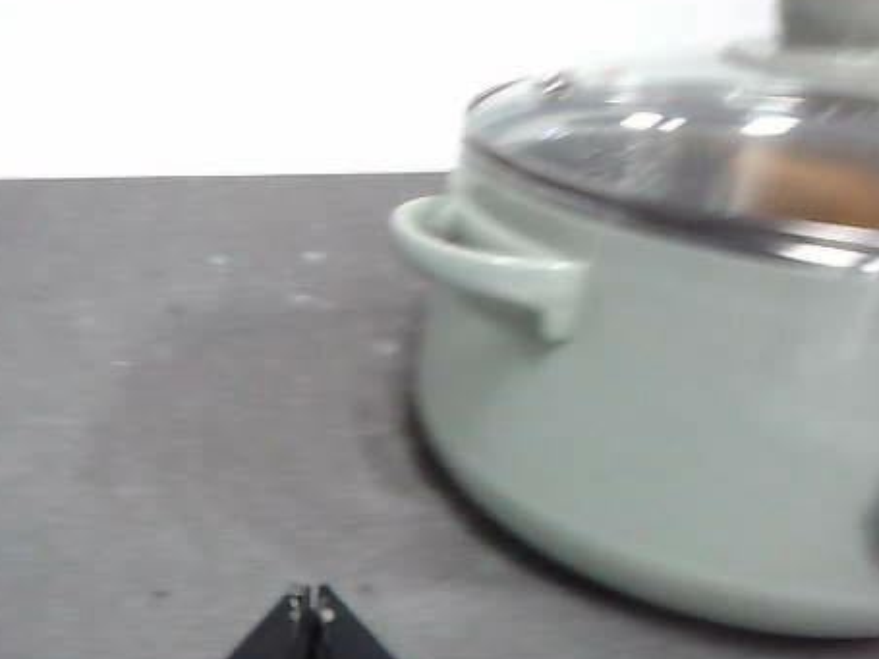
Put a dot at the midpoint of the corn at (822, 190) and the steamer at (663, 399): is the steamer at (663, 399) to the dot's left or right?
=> left
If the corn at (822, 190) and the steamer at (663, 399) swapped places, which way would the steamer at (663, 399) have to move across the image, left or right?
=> right
